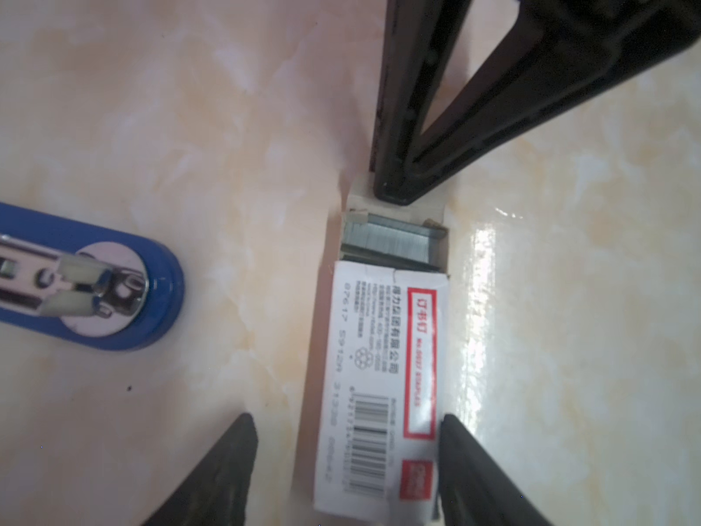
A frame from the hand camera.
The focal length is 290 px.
depth from camera for the stapler at (x=164, y=281)
(Unit: cm)

9.9 centimetres

Depth to the inner tray at (x=357, y=202), please. (Unit: cm)

11.4 centimetres

Tell me if the spot at (x=21, y=112) is nearer to the camera than 4.5 centimetres. (yes/no)

no

Range to the small white box at (x=381, y=373) in cm?

9.4 centimetres

Range to the staples at (x=385, y=239) in cm?

11.3 centimetres

How far does the camera sit from the spot at (x=206, y=433) in cm?

9.8 centimetres

Depth of the spot at (x=163, y=115) from the viewer in cm?

11.5 centimetres

